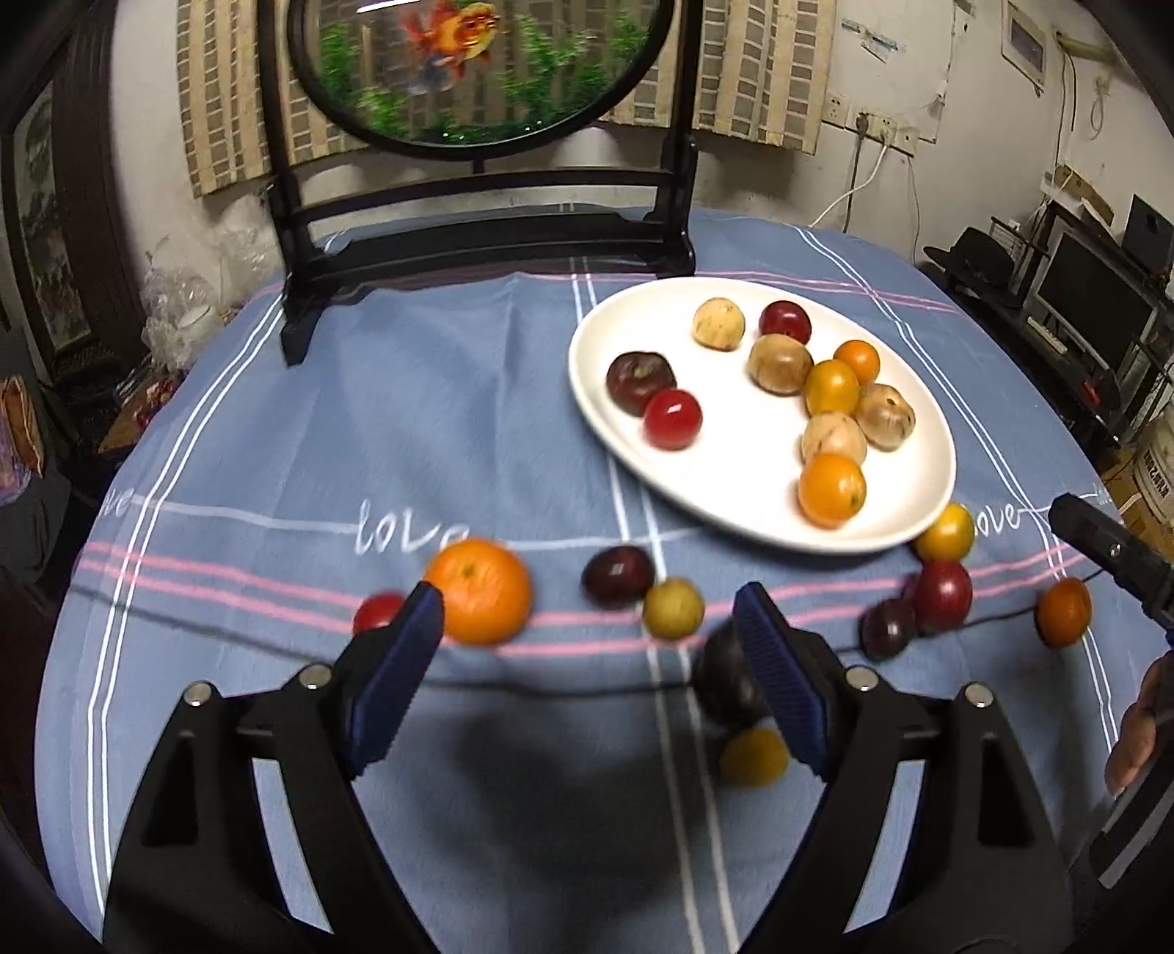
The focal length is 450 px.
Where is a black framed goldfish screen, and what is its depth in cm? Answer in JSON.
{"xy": [483, 243], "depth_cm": 35.0}
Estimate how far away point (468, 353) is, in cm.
28.9
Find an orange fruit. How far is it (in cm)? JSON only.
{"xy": [481, 591], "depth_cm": 16.1}
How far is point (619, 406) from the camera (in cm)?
25.7
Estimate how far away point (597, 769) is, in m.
0.142
